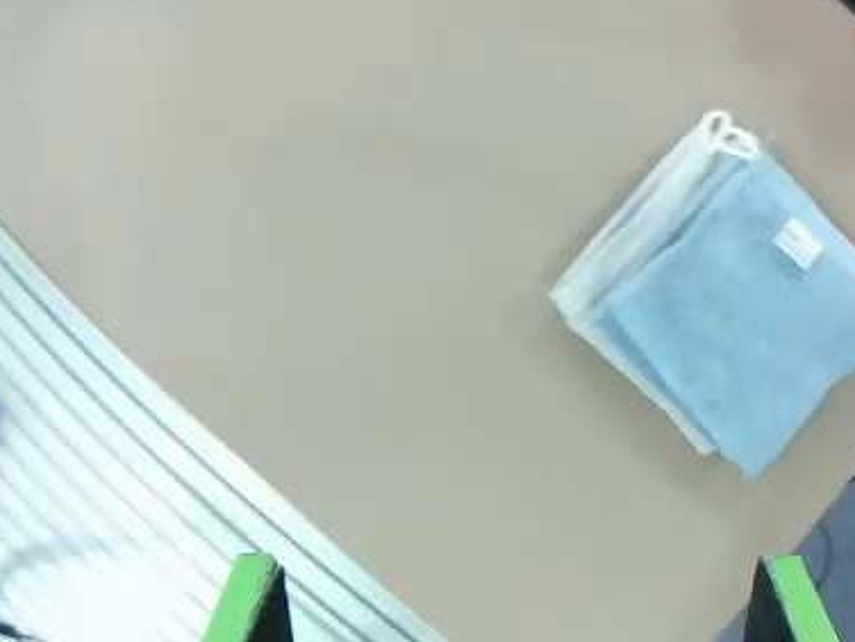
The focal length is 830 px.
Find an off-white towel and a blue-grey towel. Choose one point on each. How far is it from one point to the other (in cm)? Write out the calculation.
Off-white towel: at (624, 256), depth ≈ 58.8 cm
Blue-grey towel: at (749, 313), depth ≈ 57.7 cm
Offset in the image plane ≈ 9.8 cm
Depth offset = 58.8 - 57.7 = 1.1 cm
Distance = sqrt(offset in the image plane^2 + depth offset^2) = sqrt(9.8^2 + 1.1^2) = 9.9 cm
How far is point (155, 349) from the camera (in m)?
0.620
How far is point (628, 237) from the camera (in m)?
0.590
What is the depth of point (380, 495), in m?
0.616
